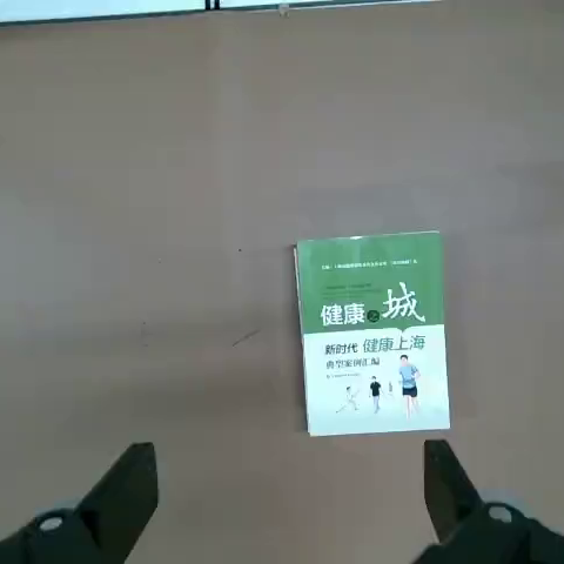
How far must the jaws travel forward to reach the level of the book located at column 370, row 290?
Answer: Around 15.6 in
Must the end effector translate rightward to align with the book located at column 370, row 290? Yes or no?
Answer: Yes
